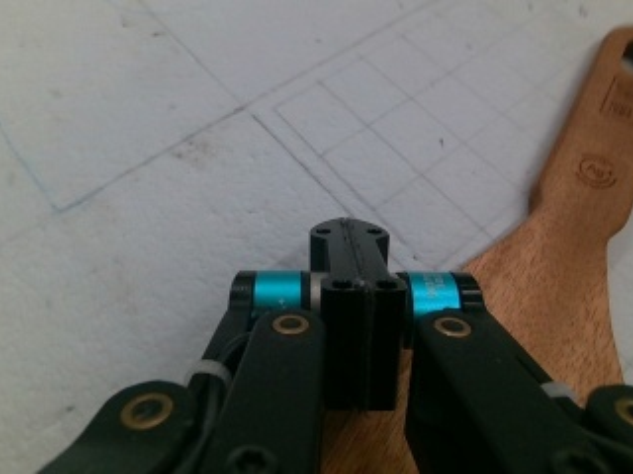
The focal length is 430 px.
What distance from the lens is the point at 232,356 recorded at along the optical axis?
0.226 feet

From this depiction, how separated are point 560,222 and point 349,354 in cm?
8.3

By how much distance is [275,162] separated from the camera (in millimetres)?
129

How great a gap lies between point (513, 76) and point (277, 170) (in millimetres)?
92

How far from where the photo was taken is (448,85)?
14.8cm

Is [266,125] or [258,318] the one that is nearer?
[258,318]

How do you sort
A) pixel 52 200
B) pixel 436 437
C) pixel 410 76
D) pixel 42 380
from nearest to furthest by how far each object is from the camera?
1. pixel 436 437
2. pixel 42 380
3. pixel 52 200
4. pixel 410 76

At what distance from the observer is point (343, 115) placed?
0.139 m

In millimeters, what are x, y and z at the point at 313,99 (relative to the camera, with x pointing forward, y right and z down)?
(141, -1, -45)

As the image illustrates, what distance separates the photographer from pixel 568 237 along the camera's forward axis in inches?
4.75

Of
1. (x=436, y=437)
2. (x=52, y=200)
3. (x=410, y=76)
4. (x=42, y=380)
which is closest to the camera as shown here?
(x=436, y=437)

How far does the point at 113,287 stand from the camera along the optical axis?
10.8cm

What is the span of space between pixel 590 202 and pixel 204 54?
0.433 feet

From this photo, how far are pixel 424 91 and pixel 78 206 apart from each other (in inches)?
4.49

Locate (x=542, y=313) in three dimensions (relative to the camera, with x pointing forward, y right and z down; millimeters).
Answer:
(110, 57, 19)

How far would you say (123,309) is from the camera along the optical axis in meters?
0.105

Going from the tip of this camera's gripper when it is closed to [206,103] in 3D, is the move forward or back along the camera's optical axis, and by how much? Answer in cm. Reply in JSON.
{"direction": "forward", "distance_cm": 2.4}

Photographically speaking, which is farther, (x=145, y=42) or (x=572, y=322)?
(x=145, y=42)

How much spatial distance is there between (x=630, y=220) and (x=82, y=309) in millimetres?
153

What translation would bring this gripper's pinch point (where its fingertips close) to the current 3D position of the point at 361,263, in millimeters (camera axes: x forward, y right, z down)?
(-32, 2, -2)

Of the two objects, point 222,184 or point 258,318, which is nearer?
point 258,318

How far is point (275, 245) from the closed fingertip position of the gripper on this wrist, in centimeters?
1.8

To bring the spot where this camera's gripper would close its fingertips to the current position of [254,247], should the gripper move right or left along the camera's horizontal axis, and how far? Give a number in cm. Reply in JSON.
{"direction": "left", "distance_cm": 2.3}

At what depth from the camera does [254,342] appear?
65 millimetres

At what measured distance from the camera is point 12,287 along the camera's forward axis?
106mm

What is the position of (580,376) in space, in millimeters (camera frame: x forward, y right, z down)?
(91, 55, 29)

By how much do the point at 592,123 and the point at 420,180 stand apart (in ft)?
0.201
